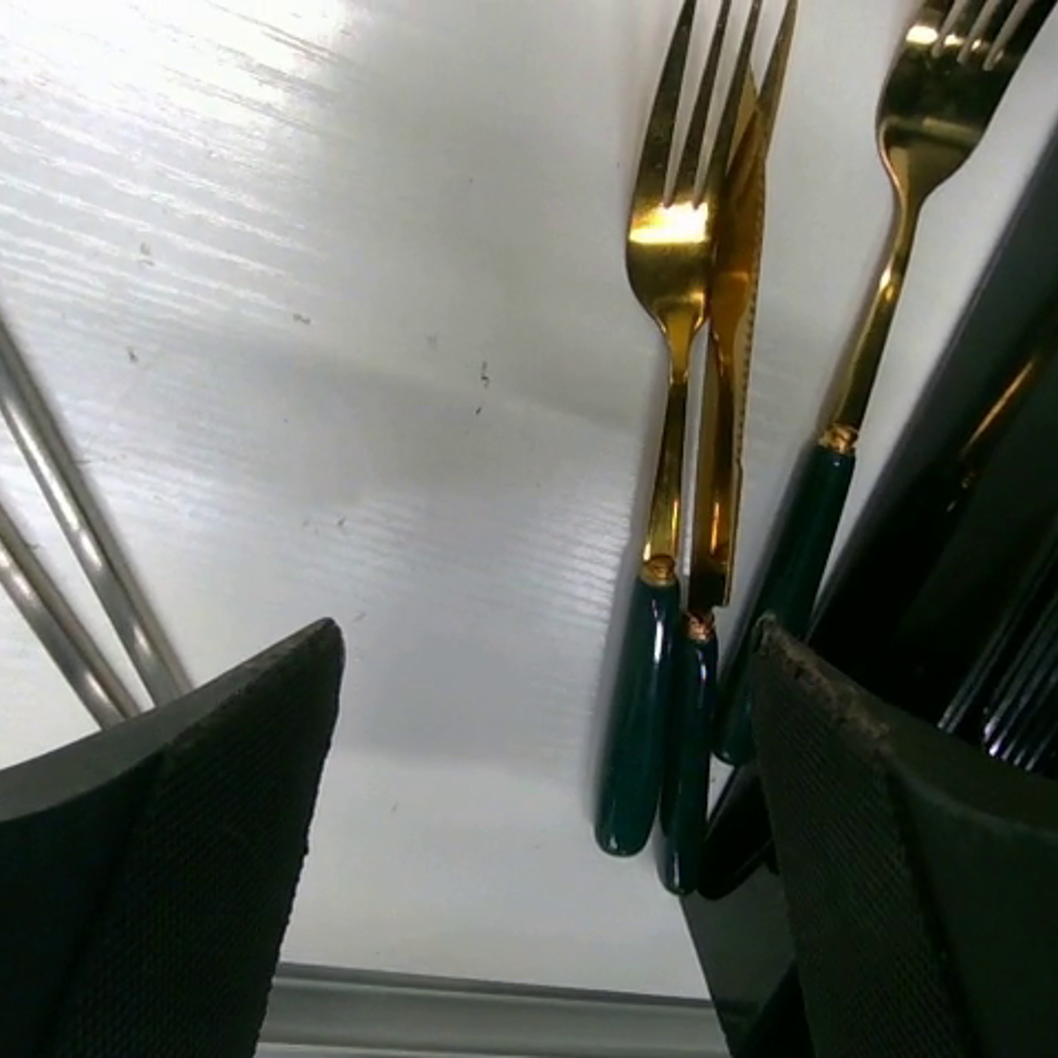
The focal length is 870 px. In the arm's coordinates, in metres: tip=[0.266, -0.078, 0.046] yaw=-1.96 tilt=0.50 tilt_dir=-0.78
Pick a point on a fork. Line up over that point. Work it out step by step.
Fork: pixel (964, 45)
Where the gripper would land: (509, 537)
Error right in the picture: about 0.084 m
Error up in the picture: about 0.094 m
Picture right, in the arm's axes = (cos(yaw), sin(yaw)) = (cos(-1.96), sin(-1.96)) = (-0.379, -0.925)
Picture up, in the arm's axes = (-sin(yaw), cos(yaw)) = (0.925, -0.379)
Move = error right * picture right + error up * picture up = 0.084 * (-0.379, -0.925) + 0.094 * (0.925, -0.379) = (0.055, -0.113) m
New position = tip + move = (0.266, -0.078) + (0.055, -0.113) = (0.321, -0.191) m
Distance to move = sqrt(0.055^2 + (-0.113)^2) = 0.126 m
Lined up before moving (within 0.02 m)? 0.126 >= 0.02, so no
